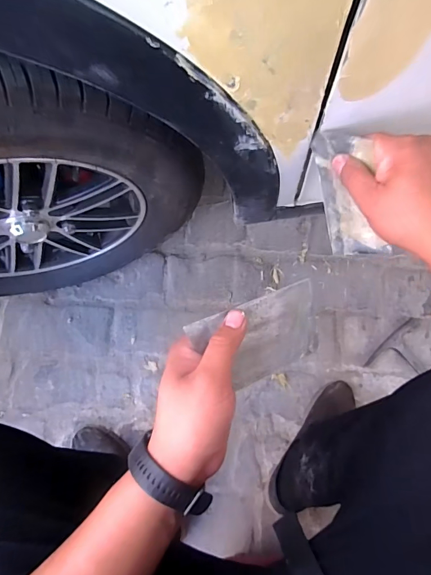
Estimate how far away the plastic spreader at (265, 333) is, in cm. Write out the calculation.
Opposite edges: (185, 336), (312, 286)
Actual span ~ 12.3 cm
Apparent span = sqrt((312 - 185)**2 + (336 - 286)**2) = 136 px
Focal length ~ 380 px
Depth = focal length * actual span / apparent span = 380 * 12.3 / 136 = 34.4 cm
